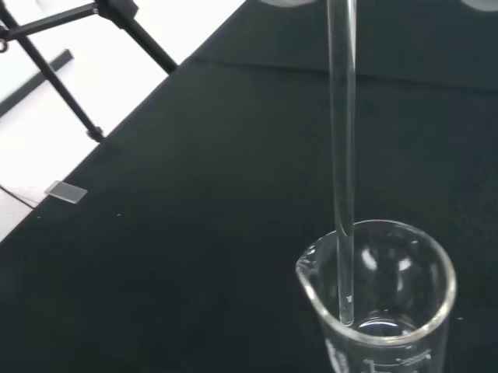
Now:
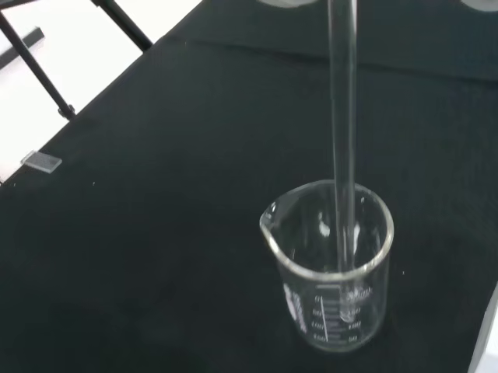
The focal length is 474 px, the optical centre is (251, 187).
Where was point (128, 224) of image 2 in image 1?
[153, 260]
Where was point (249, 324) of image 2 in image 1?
out of view
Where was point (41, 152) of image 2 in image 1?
[65, 182]
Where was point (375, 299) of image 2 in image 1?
[435, 359]
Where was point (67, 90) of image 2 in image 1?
[95, 111]
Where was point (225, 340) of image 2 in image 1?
out of view
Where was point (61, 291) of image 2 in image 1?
[84, 335]
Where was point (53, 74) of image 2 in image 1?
[82, 95]
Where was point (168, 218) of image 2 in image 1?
[196, 253]
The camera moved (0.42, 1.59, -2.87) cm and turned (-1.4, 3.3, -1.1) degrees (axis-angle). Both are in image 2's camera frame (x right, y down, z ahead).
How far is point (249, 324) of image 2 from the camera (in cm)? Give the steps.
In image 1: out of view, so can't triangulate
Depth by eye ≈ 33.0 cm
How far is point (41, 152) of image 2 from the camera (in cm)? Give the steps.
In image 1: (65, 182)
Lens distortion: small
With the camera's turn undone = (65, 182) rotated by (1.4, -3.3, 1.1) degrees = (33, 166)
Disparity in y = 166 - 152 = 14 px
Pixels from centre = 166 - 187 = -21 px
Depth = (focal length × move down - pixels from centre × move ahead) / disparity = (474 × 1.59 - (-21) × (-2.87)) / 14 = (753.66 - 60.27) / 14 = 693.39 / 14 = 49.5 cm
